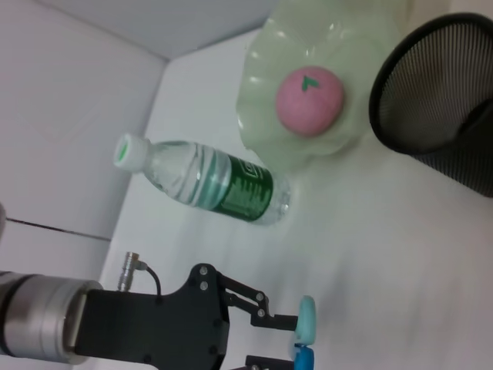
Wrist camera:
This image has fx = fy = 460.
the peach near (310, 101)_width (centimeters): 6.0
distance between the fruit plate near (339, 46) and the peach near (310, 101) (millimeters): 96
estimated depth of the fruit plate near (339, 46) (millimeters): 485
